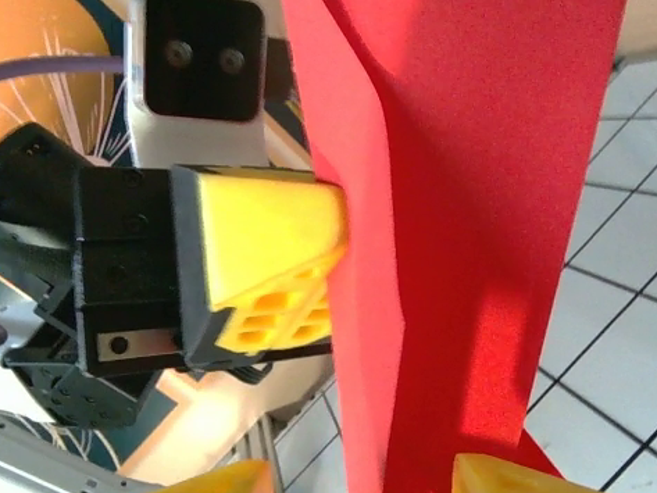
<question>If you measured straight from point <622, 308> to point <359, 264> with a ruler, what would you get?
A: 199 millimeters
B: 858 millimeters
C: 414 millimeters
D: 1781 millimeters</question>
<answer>C</answer>
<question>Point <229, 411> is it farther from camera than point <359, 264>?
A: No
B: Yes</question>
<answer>B</answer>
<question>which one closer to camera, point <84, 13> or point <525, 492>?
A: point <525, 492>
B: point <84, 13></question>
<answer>A</answer>
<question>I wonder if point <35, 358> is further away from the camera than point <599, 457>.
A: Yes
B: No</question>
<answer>B</answer>
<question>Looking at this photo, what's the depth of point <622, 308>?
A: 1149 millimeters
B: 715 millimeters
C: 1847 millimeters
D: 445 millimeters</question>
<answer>D</answer>
